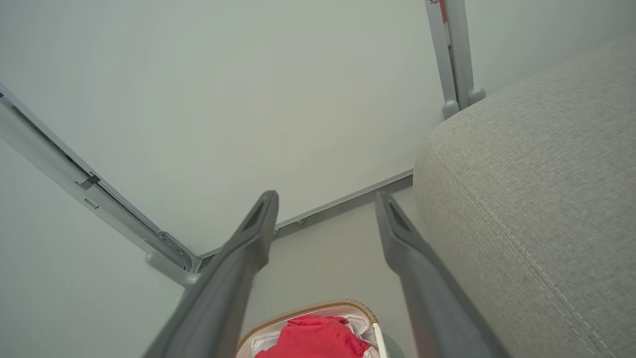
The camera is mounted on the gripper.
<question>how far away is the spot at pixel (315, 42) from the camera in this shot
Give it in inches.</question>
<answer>It's about 21.7 inches away.</answer>
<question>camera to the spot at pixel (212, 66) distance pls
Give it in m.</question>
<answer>Close to 0.565 meters.</answer>
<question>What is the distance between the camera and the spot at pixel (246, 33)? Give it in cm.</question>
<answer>53.3 centimeters, roughly.</answer>
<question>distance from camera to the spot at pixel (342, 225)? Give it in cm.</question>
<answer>Roughly 80.1 centimeters.</answer>
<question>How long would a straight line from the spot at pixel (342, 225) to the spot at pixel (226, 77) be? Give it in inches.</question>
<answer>Approximately 21.6 inches.</answer>
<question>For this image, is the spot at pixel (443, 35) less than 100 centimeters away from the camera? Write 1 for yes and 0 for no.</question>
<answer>1</answer>
